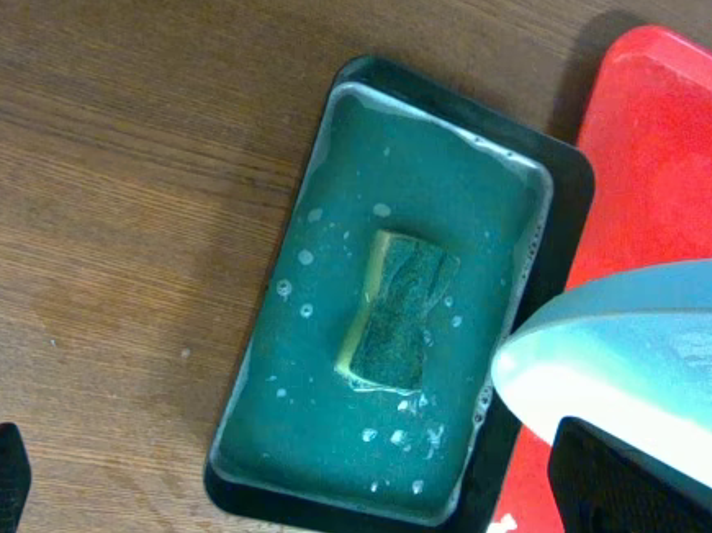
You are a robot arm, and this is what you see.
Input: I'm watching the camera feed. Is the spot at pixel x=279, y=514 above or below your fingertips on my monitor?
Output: Below.
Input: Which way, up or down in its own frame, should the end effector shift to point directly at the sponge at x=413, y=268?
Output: down
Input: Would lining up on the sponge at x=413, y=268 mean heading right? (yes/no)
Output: Yes.
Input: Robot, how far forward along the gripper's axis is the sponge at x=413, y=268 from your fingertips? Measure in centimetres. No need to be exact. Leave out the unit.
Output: 23
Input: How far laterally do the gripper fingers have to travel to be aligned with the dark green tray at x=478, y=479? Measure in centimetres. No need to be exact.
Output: right by 13
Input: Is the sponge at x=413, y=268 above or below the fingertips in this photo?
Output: Above.
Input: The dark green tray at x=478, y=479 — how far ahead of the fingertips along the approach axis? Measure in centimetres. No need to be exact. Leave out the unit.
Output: 18
